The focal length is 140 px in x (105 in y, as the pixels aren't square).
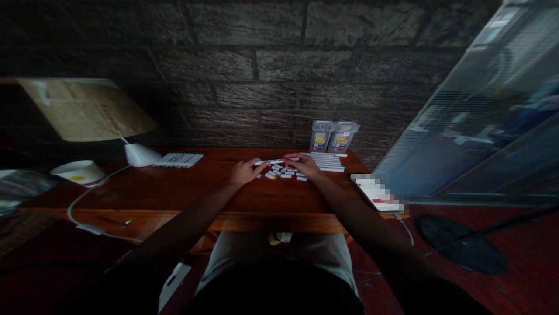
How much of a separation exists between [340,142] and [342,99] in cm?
20.5

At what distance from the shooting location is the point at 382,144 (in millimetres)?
640

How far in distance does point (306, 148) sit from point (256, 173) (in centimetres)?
32.9

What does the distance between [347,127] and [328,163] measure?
0.613 ft

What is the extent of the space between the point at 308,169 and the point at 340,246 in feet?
1.069

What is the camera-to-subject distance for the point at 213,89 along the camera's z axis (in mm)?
487

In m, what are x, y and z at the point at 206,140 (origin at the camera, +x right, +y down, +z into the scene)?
(-0.353, -0.116, 0.645)

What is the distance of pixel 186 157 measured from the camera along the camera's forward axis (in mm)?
534

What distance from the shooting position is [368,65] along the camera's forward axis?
425 mm

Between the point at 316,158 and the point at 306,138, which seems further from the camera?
the point at 306,138

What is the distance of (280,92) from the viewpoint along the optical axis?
0.488 m

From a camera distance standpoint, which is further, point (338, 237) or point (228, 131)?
point (228, 131)

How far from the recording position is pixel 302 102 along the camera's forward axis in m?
0.512

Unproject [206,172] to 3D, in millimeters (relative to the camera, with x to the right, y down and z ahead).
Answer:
(-255, 61, 469)

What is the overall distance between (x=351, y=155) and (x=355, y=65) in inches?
15.76

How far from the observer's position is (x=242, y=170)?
1.284 feet

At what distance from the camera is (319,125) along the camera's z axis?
507mm

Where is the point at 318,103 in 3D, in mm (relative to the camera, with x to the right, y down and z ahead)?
(131, -272, 510)

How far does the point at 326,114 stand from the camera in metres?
0.542

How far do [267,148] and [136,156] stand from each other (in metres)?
0.475
